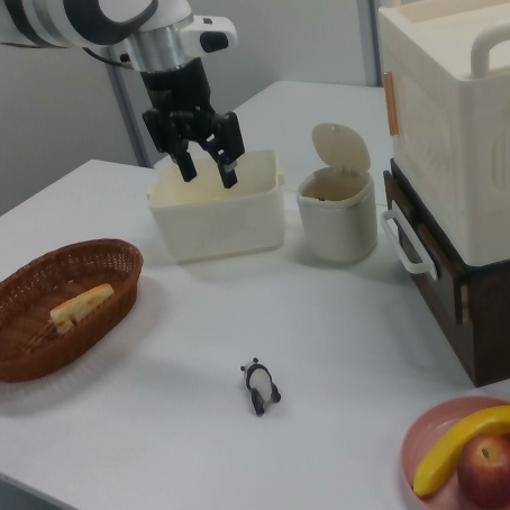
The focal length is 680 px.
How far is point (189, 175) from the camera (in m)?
0.940
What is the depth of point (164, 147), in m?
0.918
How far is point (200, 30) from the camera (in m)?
0.789
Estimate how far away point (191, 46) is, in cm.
79.1
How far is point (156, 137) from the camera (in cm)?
90.9
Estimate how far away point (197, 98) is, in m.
0.830
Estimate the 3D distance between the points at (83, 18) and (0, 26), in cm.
11.4
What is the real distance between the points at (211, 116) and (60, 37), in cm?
20.0
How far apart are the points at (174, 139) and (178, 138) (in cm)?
1.7
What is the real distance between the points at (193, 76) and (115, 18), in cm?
14.1
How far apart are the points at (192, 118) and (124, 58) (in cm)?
10.4
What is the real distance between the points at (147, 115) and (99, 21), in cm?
22.0
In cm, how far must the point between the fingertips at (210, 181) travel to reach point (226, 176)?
4.7
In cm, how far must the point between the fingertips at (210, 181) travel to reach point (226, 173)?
4.8
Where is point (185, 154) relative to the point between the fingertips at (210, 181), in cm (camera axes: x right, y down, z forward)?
-3.4, -3.7, 0.2
